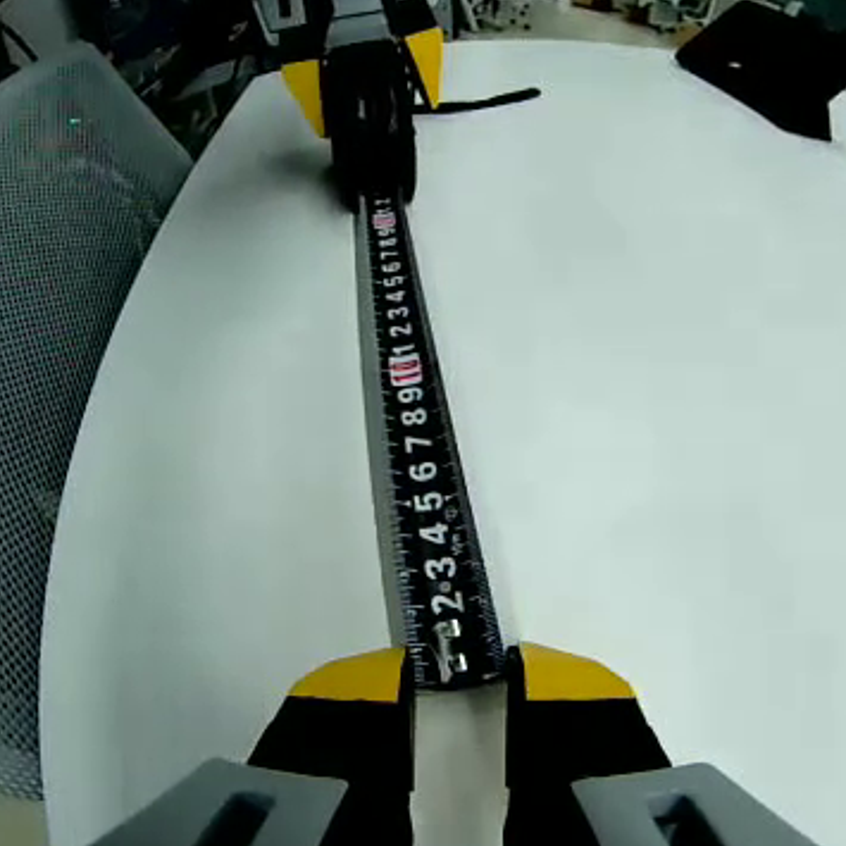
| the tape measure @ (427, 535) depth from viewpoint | 137mm. |
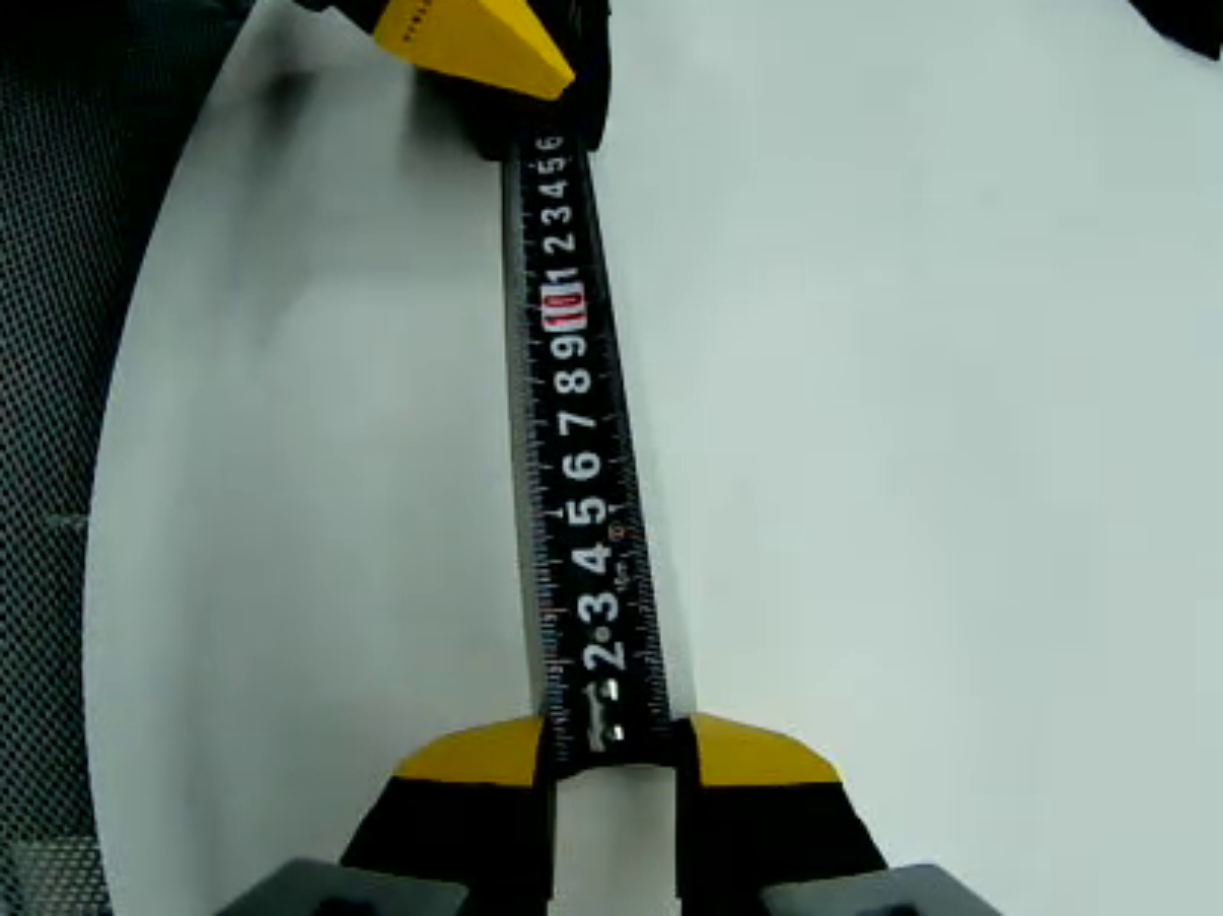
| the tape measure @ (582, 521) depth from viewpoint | 126mm. |
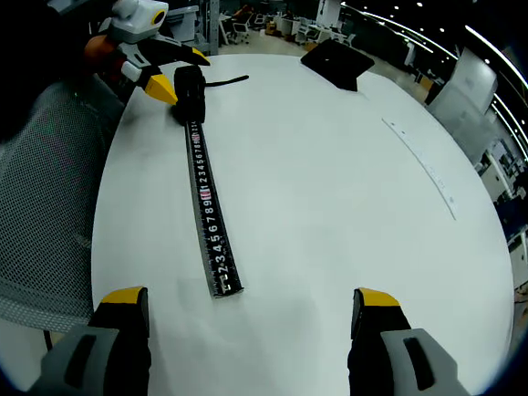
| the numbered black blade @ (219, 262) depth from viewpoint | 161mm. |
